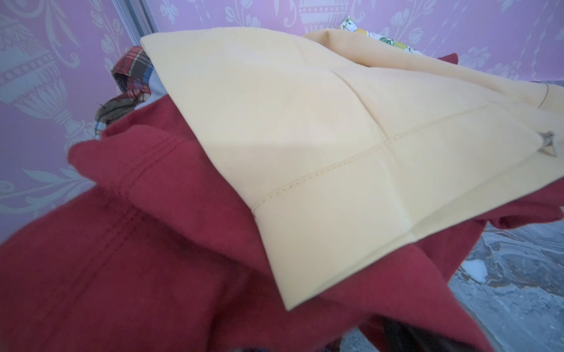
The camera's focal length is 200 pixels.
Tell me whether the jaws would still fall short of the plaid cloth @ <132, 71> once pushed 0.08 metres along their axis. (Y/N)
Y
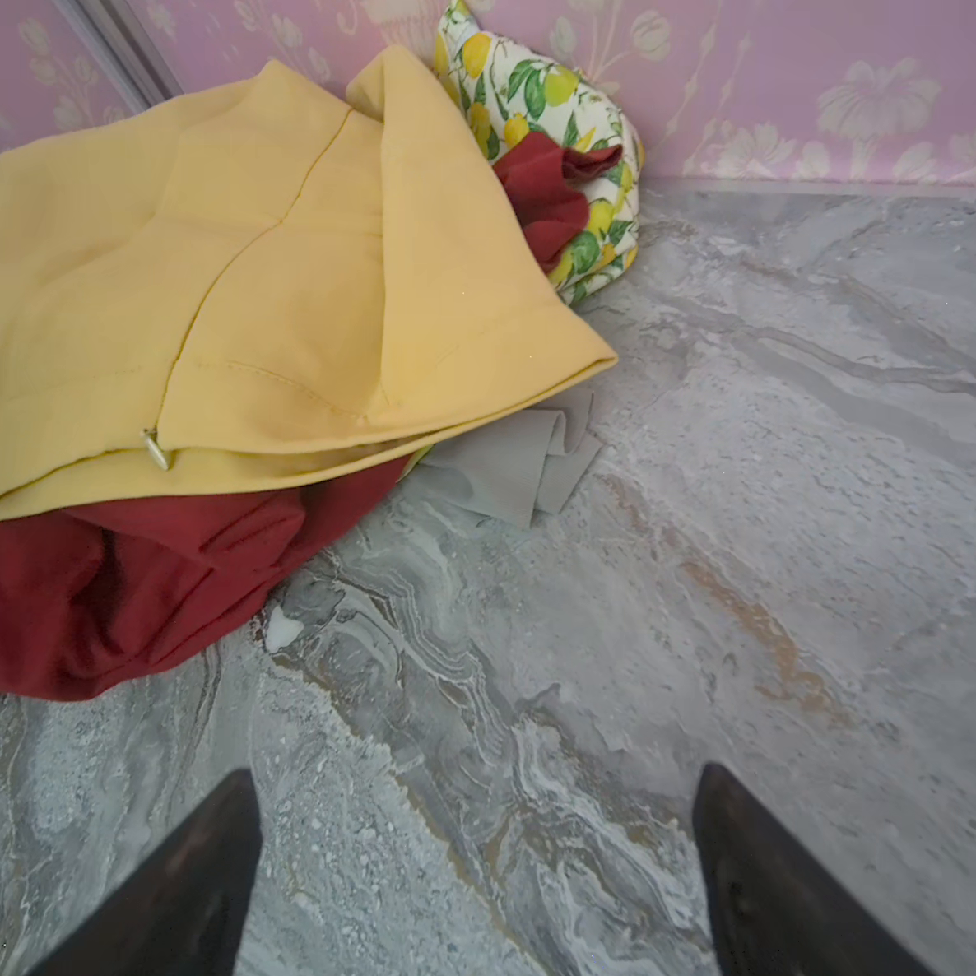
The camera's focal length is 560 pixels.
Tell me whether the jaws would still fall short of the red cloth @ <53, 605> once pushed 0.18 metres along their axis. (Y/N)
N
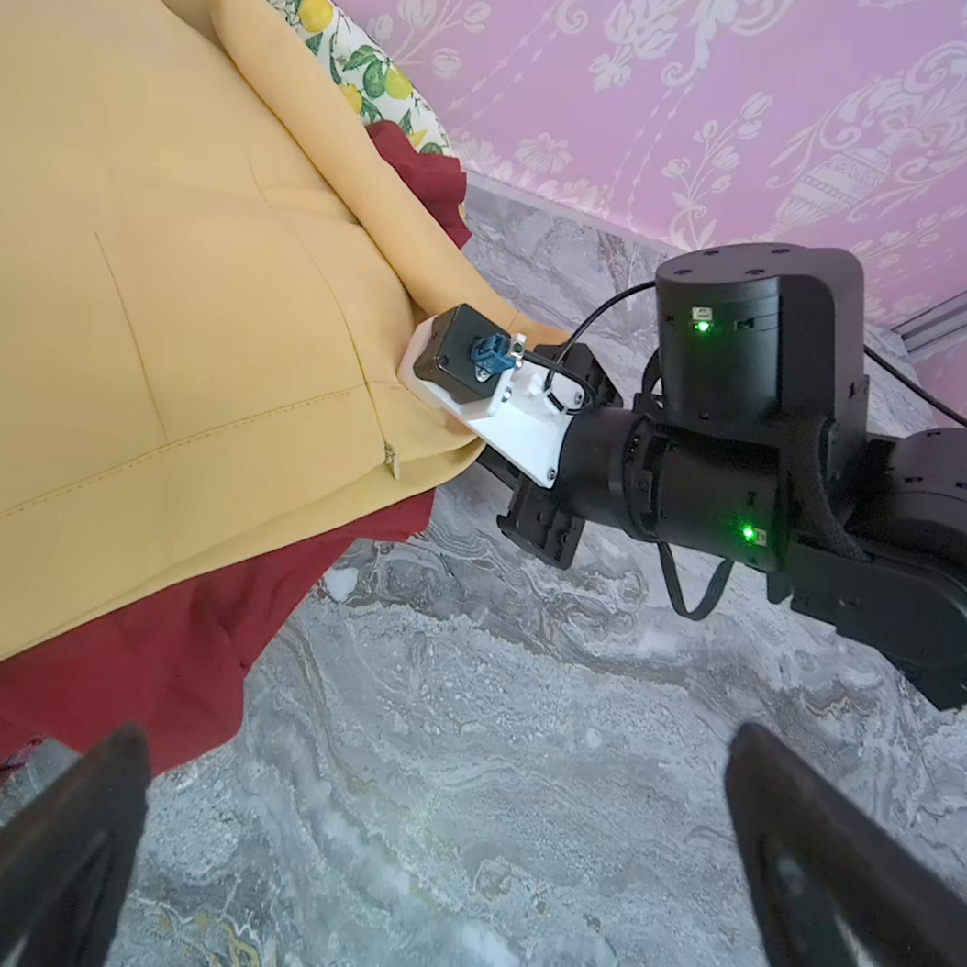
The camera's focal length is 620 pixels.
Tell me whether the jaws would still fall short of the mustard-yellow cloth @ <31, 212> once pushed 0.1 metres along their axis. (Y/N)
Y
